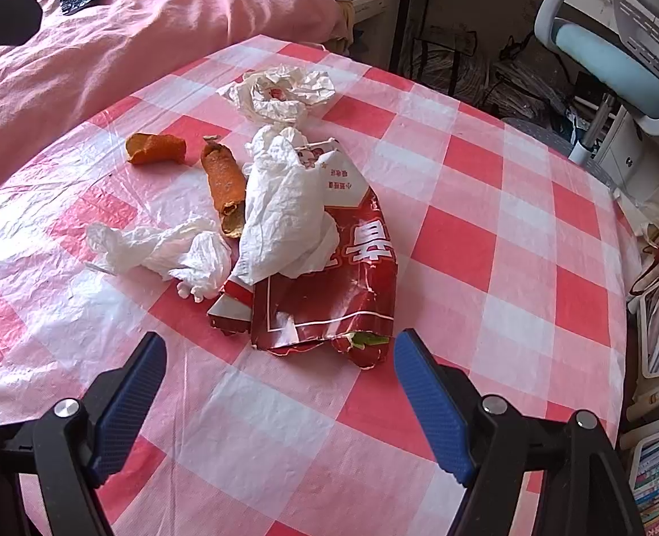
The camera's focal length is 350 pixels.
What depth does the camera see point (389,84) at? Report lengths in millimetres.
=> It's about 345 mm away.
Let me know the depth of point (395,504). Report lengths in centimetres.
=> Maybe 13.0 cm.
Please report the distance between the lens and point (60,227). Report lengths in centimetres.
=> Point (60,227) sits about 18.8 cm away.
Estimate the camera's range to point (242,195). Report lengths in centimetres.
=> Roughly 19.9 cm from the viewpoint.
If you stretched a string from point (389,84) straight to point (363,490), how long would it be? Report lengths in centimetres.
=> Roughly 36.9 cm in a straight line.
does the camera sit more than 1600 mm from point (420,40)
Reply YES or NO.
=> NO
